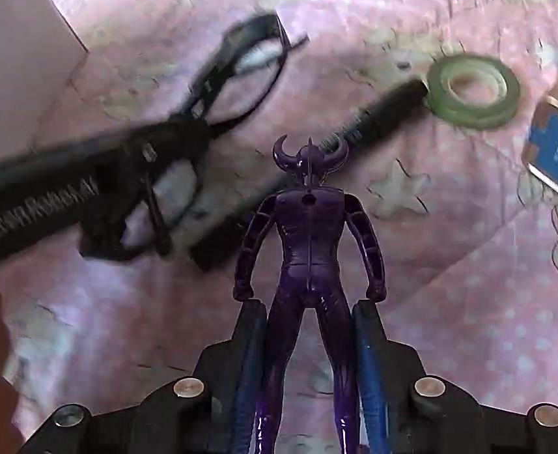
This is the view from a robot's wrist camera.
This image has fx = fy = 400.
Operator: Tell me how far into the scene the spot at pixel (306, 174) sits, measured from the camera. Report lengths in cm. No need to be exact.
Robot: 14
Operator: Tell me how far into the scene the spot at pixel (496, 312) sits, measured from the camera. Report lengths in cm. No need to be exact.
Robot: 13
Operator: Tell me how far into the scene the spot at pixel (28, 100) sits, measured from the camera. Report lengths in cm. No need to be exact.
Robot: 26
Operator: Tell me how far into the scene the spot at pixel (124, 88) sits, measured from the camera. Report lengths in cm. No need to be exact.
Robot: 26
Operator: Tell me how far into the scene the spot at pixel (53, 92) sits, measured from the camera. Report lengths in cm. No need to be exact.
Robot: 28
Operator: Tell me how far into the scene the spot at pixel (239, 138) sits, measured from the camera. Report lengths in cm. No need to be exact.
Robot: 20
